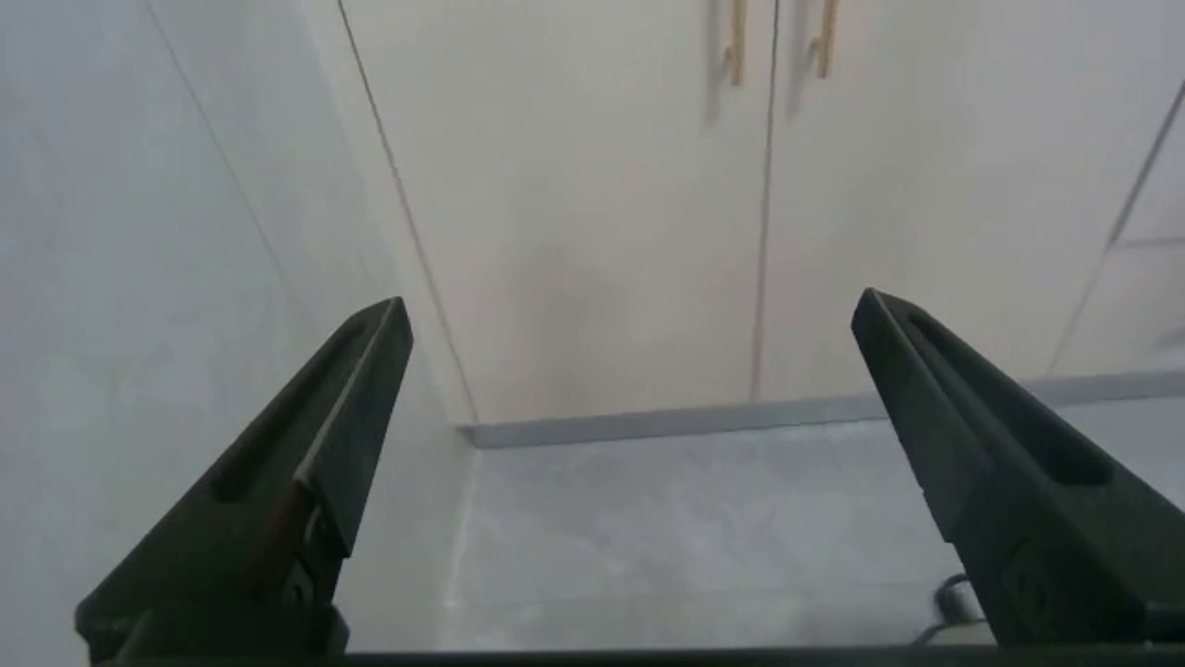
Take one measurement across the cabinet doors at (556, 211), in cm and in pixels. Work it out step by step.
Physical span: about 39.3 cm
Edges: (408, 211), (767, 211)
Apparent span = 767 - 408 = 359 px
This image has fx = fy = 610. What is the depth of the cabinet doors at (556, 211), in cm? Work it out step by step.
Depth = focal length * physical span / apparent span = 610 * 39.3 / 359 = 66.8 cm
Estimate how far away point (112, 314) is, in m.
0.358
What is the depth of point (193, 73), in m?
0.430
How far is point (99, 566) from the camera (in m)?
0.331
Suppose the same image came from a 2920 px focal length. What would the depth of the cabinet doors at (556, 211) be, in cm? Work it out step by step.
Depth = focal length * physical span / apparent span = 2920 * 39.3 / 359 = 319.7 cm
